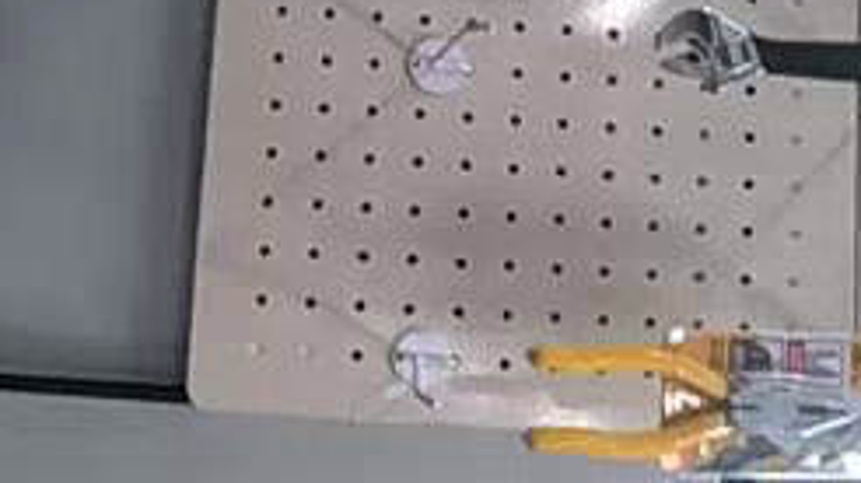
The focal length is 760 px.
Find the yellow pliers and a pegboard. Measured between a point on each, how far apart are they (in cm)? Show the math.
Yellow pliers: pixel (694, 432), depth ≈ 35.3 cm
Pegboard: pixel (575, 204), depth ≈ 45.4 cm
Difference across the image ≈ 11.0 cm
Depth difference = 45.4 - 35.3 = 10.1 cm
Distance = √(difference across the image² + depth difference²) = √(11.0² + 10.1²) = 14.9 cm
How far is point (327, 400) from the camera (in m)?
0.441
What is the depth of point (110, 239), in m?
0.475
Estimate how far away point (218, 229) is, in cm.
44.7
